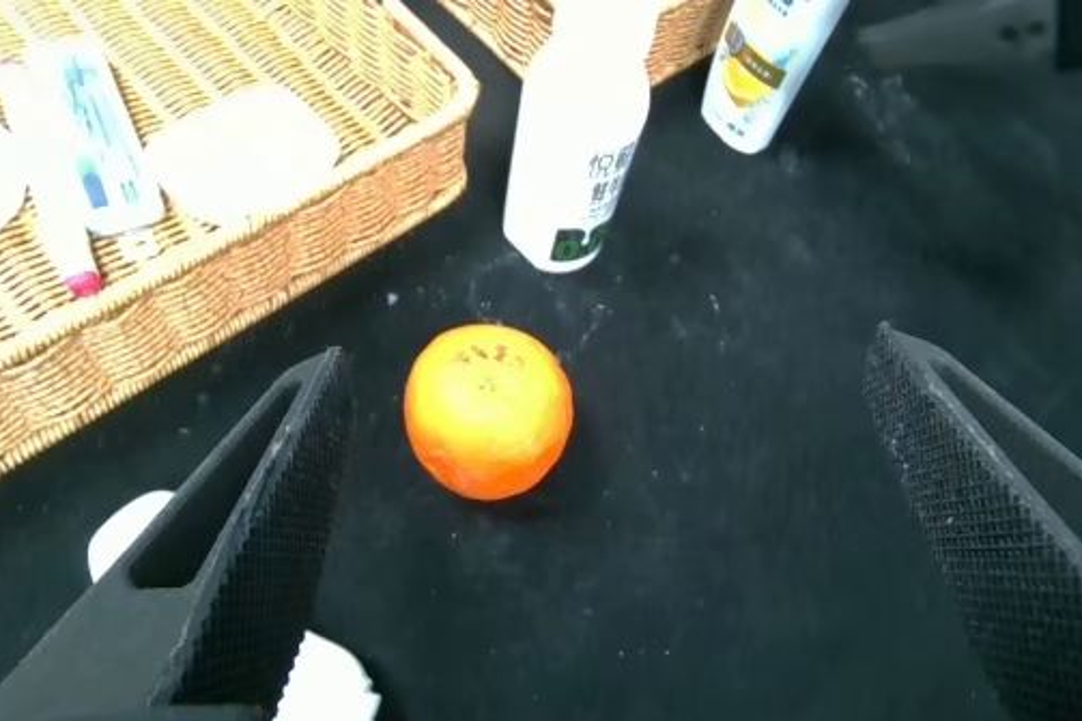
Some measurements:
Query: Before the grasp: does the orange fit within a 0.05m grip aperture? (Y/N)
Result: N
